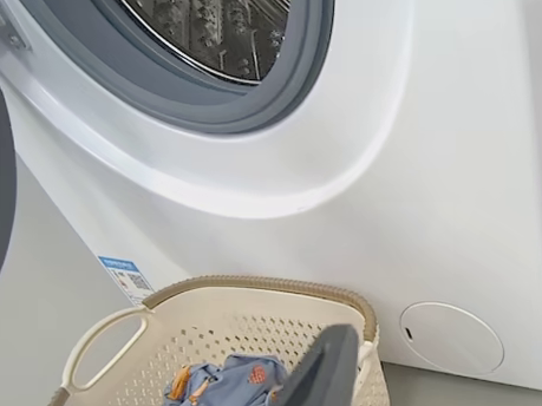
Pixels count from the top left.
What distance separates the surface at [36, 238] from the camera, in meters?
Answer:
1.186
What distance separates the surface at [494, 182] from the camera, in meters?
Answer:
0.377
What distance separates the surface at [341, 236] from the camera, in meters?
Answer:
0.506
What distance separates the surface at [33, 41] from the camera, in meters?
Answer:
0.595
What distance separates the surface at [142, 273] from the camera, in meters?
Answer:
0.742
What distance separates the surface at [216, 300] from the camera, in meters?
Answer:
0.646
